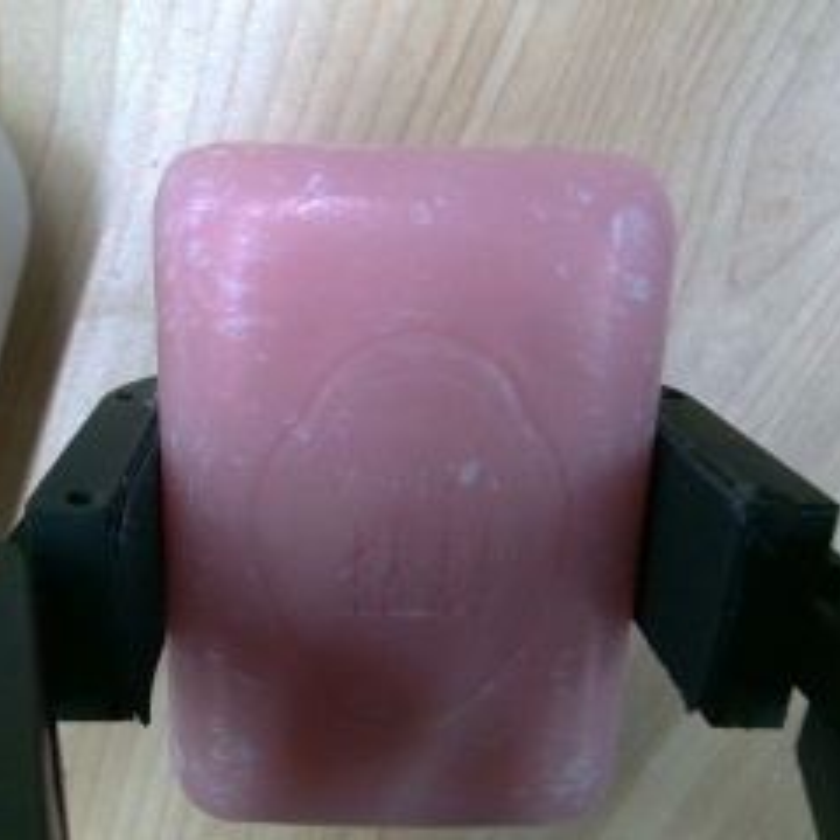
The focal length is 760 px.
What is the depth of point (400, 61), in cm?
12.1
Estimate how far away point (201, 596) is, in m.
0.081
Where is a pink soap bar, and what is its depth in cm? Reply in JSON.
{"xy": [411, 295], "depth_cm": 7.0}
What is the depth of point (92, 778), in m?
0.164
